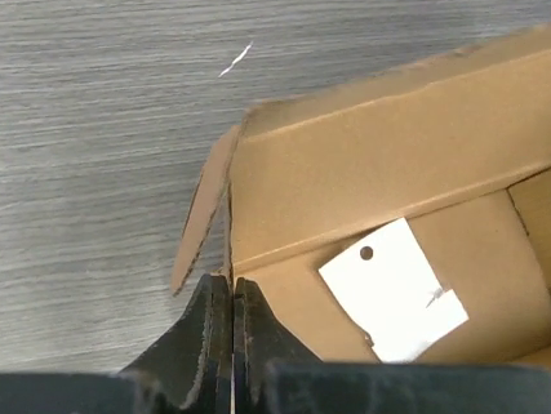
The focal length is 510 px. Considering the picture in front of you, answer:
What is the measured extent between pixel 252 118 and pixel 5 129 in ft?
0.548

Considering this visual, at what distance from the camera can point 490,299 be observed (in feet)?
0.896

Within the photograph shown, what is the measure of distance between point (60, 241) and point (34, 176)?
1.36 inches

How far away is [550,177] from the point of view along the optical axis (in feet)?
0.815

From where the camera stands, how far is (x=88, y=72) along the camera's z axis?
0.824ft

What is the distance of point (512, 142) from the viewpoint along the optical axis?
0.662 ft

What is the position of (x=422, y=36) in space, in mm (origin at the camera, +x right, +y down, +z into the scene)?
(81, -95, 291)

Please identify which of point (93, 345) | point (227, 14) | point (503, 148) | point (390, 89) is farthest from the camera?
point (227, 14)

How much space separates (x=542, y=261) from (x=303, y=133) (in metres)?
0.198

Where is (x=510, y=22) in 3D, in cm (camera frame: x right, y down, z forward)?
(13.5, -10.6, 30.3)

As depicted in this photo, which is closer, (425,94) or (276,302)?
(425,94)

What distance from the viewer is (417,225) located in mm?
270

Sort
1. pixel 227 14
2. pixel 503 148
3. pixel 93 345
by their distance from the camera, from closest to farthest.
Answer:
pixel 503 148 < pixel 93 345 < pixel 227 14

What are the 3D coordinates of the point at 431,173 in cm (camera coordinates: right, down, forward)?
(6.1, -1.3, 20.4)

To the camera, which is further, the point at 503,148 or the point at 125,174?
the point at 125,174

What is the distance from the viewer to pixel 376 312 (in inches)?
10.11

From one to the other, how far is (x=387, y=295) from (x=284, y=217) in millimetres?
100

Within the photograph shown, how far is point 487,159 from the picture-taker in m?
0.209

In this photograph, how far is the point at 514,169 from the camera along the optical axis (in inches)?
9.13

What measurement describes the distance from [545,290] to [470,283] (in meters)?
0.041

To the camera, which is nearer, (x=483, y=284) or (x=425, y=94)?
(x=425, y=94)

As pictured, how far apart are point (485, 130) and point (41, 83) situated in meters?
0.202

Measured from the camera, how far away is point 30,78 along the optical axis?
0.245 meters
